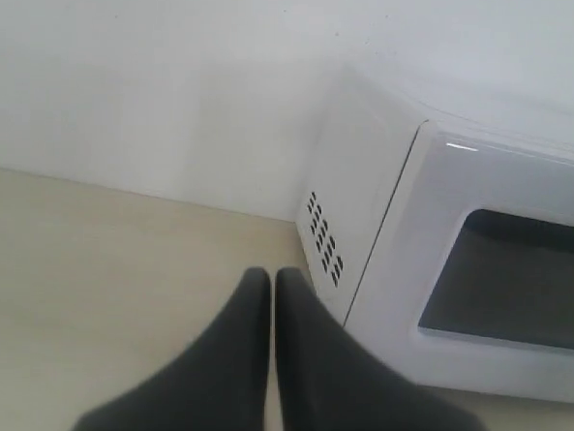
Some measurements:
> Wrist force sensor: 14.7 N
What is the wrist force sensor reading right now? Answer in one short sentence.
The wrist force sensor reads 14.7 N.
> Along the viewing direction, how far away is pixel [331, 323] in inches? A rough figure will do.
The camera is 4 inches from pixel [331, 323].
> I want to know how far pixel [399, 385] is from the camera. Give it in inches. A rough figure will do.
About 3 inches.
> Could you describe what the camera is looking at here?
A boxy white appliance with a dark front panel and a group of vent slots on its side sits on the right, on a pale tan surface. Behind it is a plain white wall. Dark, blurry gripper parts poke up from the bottom of the picture.
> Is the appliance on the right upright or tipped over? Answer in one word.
Upright
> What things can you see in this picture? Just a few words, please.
White boxy appliance, tan surface, white wall, dark gripper
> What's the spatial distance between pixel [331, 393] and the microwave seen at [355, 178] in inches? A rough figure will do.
That's roughly 17 inches.
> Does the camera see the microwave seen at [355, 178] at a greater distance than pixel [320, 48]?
No.
